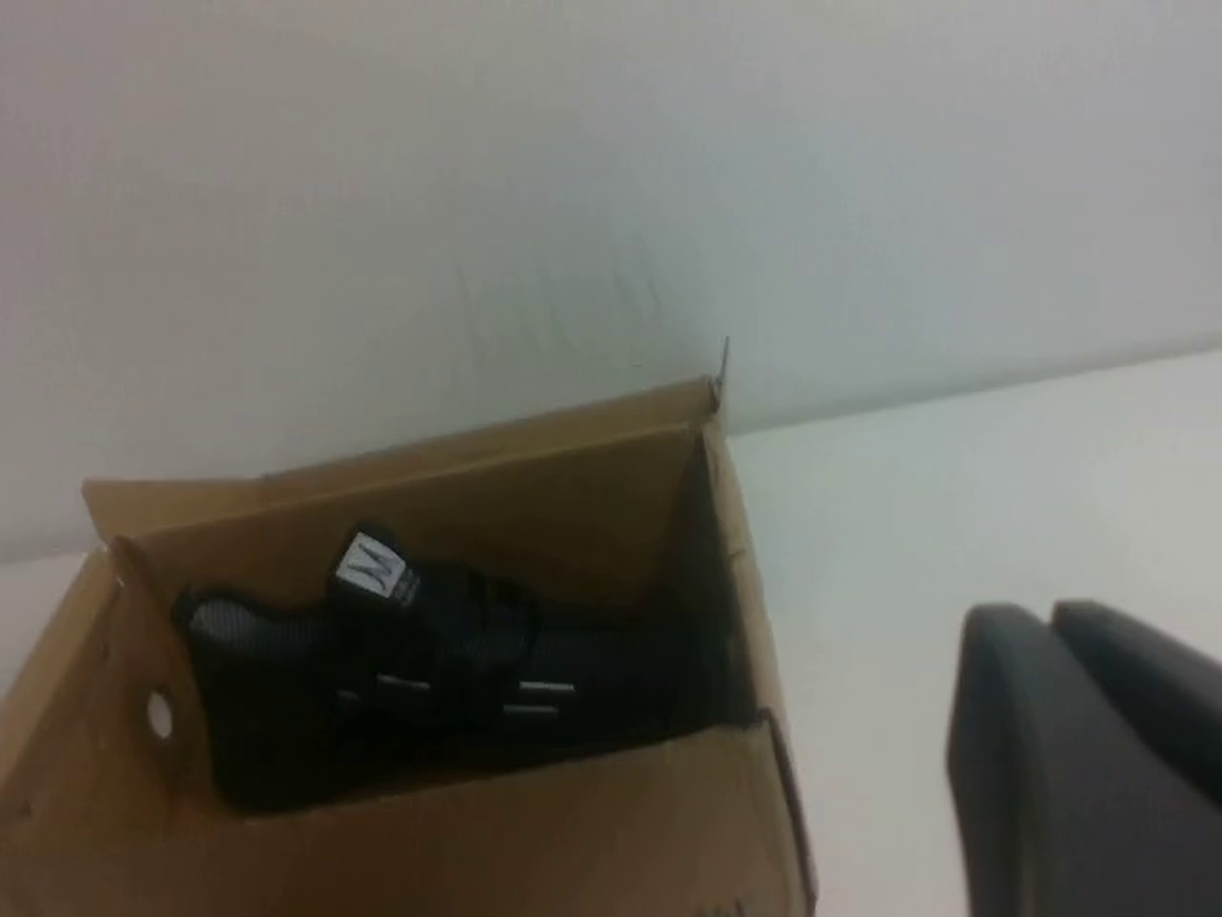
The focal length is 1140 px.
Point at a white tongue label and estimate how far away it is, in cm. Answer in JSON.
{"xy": [371, 564], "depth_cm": 54.6}
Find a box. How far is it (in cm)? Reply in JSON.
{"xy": [604, 501], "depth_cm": 58.3}
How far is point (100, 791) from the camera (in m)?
0.53
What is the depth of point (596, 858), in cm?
41.7
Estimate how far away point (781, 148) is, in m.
0.68
